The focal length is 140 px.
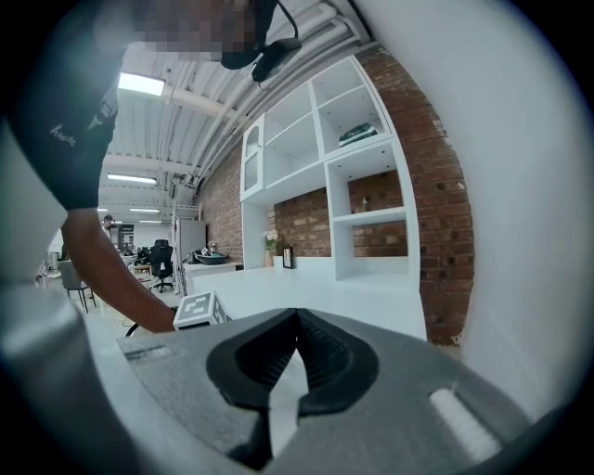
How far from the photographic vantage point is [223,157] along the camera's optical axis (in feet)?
7.60

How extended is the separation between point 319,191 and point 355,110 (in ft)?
1.80

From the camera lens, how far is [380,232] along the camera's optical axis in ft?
2.29

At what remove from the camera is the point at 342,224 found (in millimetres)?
604

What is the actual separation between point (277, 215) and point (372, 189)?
79.8cm

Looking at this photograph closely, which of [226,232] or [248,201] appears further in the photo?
[226,232]

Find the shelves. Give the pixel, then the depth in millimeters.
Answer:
(361, 186), 759 millimeters

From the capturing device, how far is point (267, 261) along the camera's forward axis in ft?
3.71

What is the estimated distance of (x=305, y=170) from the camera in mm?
633

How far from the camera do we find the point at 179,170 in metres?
2.66

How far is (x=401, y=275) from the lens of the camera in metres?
0.52

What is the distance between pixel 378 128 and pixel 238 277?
46.35 inches

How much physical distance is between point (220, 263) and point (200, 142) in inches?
99.35

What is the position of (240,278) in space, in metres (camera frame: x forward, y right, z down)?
(0.747, -0.321, 0.245)

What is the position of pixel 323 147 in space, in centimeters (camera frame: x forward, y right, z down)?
(55.6, 11.7, -39.6)

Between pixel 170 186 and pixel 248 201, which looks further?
pixel 170 186

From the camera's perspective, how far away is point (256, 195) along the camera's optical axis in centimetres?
93.0
